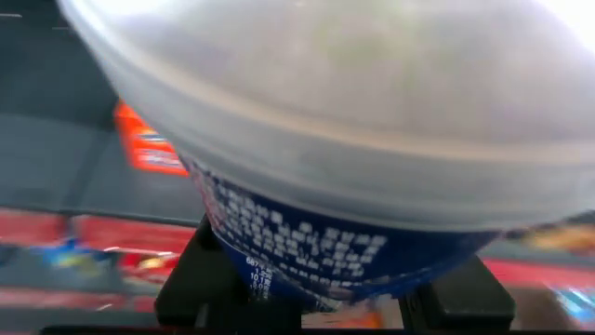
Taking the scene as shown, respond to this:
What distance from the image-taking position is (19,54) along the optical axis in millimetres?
448

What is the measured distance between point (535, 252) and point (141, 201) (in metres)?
0.52

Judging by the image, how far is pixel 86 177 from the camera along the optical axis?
38.8 centimetres

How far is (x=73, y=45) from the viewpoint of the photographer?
48.2 cm

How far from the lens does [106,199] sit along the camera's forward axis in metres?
0.38

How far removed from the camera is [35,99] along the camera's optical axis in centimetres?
42.2

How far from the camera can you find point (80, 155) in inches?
15.75

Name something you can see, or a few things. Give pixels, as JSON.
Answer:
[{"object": "held can", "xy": [325, 139]}]

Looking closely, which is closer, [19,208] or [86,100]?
[19,208]

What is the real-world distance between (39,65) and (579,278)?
818mm

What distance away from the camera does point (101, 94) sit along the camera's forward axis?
1.492 feet

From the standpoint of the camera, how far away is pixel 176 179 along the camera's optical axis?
418 millimetres

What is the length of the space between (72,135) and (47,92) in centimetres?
8.3

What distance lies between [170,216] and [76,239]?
0.11 m

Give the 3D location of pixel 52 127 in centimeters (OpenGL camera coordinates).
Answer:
(-32.6, 5.1, -40.9)

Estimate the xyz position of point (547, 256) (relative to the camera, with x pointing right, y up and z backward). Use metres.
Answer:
(0.336, -0.121, -0.403)
